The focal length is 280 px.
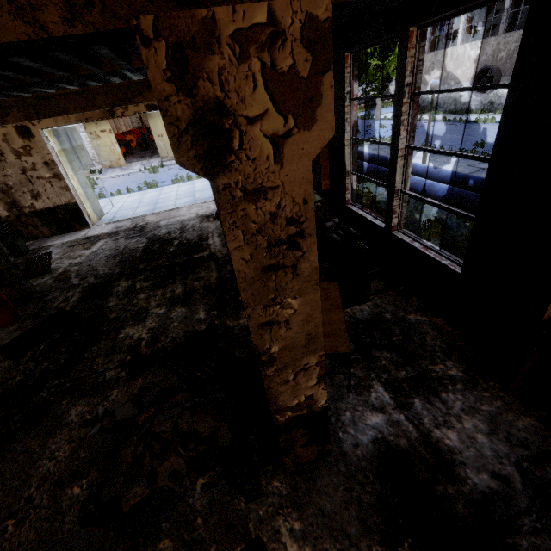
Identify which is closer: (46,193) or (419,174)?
(419,174)

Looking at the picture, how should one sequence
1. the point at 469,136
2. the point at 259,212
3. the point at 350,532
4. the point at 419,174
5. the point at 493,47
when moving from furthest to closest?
1. the point at 493,47
2. the point at 469,136
3. the point at 419,174
4. the point at 350,532
5. the point at 259,212

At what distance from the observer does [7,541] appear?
300 cm

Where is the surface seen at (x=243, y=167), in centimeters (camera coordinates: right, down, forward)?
(-17, -56, 142)

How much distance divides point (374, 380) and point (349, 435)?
91cm

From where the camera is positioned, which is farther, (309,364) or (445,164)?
(445,164)

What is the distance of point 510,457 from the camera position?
2990mm

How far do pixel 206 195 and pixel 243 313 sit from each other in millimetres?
10415

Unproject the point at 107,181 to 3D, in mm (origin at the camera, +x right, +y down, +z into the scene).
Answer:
(-13870, -7769, 22703)

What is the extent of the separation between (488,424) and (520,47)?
4082 millimetres

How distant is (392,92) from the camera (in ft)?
170

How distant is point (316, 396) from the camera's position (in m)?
2.58

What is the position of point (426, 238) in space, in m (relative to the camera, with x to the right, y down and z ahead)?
(3.96, -0.98, 7.23)

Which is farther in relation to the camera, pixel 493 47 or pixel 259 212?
pixel 493 47

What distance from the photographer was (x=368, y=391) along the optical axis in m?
3.87

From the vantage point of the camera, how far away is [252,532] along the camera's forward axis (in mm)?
2771

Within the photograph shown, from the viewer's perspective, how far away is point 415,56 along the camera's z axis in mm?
4098

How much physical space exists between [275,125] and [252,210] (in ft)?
1.44

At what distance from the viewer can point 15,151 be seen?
10.2m

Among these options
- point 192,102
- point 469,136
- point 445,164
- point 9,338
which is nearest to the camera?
point 192,102

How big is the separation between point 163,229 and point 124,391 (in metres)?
7.46

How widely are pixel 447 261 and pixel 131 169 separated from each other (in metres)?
29.1

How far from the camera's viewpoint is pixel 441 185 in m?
6.97
